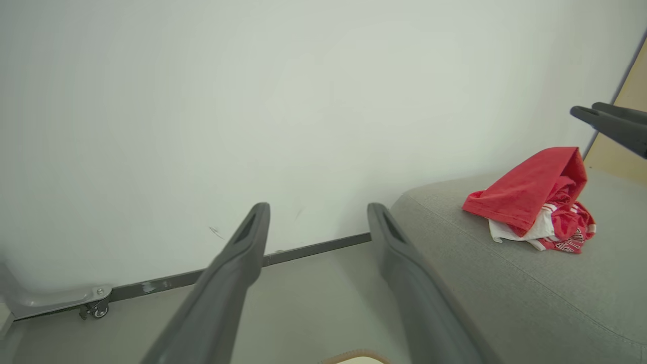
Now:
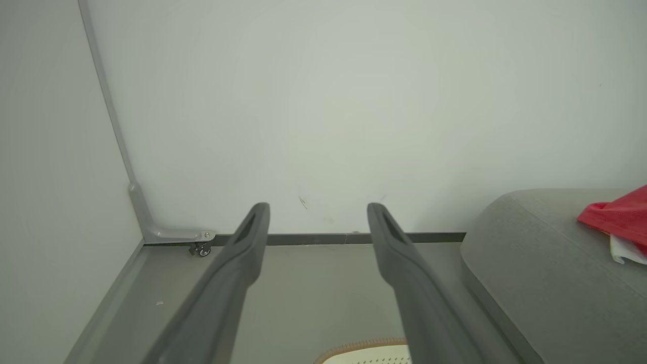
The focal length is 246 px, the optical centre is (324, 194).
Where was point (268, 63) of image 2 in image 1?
[145, 86]
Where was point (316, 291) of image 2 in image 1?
[243, 327]
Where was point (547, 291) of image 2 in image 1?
[449, 276]
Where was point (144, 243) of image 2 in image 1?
[15, 319]
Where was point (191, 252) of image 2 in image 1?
[82, 315]
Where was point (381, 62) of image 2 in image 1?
[274, 79]
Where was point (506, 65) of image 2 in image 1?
[389, 78]
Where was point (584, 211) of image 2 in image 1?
[466, 200]
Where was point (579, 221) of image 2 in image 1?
[464, 210]
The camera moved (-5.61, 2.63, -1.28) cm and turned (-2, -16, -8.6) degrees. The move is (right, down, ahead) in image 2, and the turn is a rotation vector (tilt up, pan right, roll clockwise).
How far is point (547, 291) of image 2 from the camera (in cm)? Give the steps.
In image 1: (449, 276)
Lens distortion: too large to triangulate
Estimated depth ≈ 48.9 cm
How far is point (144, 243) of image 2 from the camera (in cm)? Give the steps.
In image 1: (15, 319)
Lens distortion: too large to triangulate
Estimated depth ≈ 79.7 cm
